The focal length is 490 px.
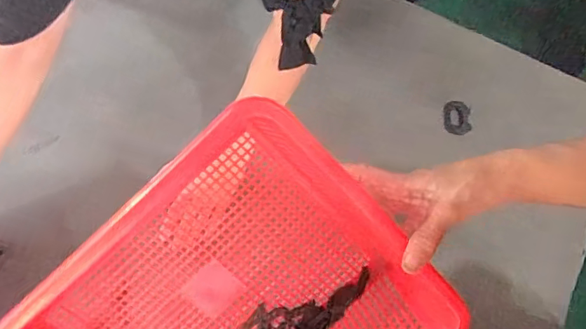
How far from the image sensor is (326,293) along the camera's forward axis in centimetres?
50.4

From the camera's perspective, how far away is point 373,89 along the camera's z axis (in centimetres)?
76.7

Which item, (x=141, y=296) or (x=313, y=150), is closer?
(x=313, y=150)

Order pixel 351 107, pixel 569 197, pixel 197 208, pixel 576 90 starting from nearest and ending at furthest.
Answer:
pixel 569 197 → pixel 197 208 → pixel 351 107 → pixel 576 90

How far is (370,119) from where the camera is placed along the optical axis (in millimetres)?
772

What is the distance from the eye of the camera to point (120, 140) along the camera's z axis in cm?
73.4

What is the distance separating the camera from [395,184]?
41.1cm

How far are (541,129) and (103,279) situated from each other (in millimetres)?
699

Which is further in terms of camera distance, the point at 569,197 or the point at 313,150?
the point at 569,197

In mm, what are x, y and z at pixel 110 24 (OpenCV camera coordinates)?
(-302, -232, 806)

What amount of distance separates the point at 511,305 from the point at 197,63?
0.60 metres

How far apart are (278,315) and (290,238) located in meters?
0.09

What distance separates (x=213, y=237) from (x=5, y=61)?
0.37 m

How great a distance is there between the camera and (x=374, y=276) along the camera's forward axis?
1.637 ft

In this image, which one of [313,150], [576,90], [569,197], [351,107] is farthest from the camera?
[576,90]

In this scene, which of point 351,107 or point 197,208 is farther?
point 351,107

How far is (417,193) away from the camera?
391 millimetres

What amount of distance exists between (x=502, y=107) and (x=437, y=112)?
0.389 ft

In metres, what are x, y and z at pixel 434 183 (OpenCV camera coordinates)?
(0.112, 0.015, 0.385)

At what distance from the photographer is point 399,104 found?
0.78 m

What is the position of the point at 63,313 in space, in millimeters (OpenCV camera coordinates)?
(-217, 141, 460)

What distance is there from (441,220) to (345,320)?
18.7 centimetres

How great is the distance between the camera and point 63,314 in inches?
18.13
